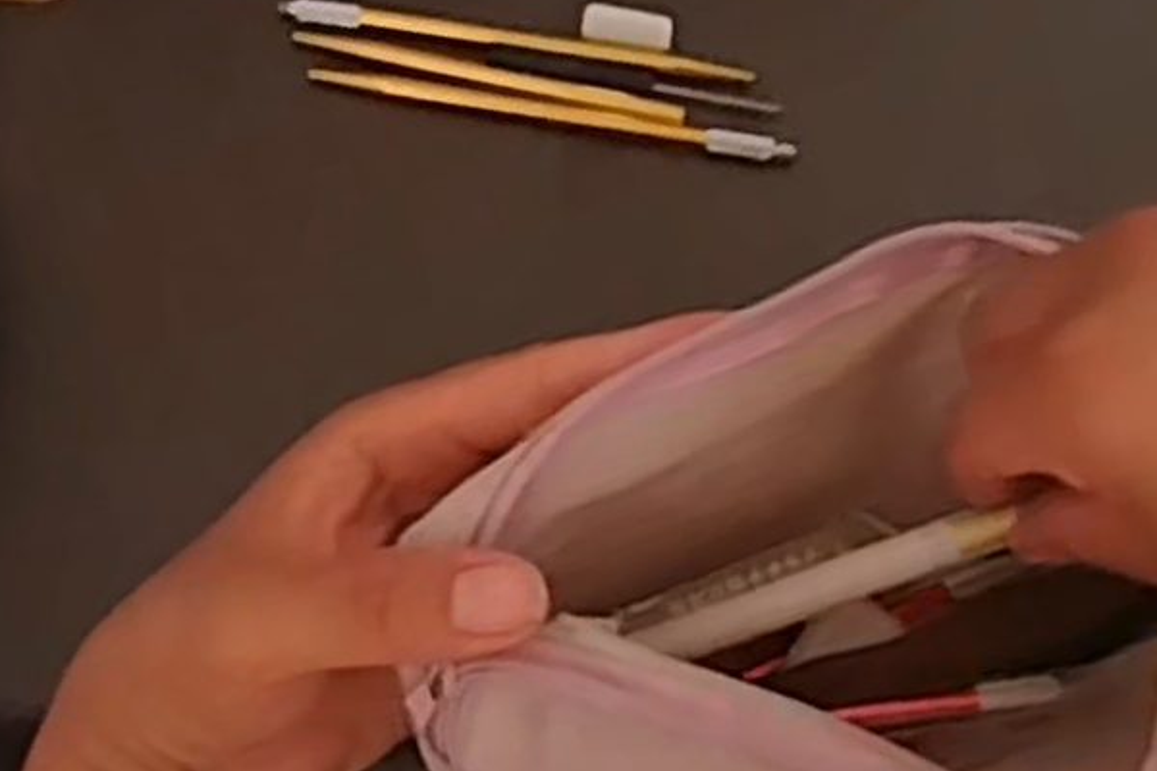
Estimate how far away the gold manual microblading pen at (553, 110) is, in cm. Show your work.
Edges: (311, 67), (796, 153)
Actual size across the line of sight: about 13.3 cm
Size in the image = sqrt((796 - 311)^2 + (153 - 67)^2) = 493 px
Focal length: about 1530 px
Depth = focal length * actual size / size in the image = 1530 * 13.3 / 493 = 41.3 cm
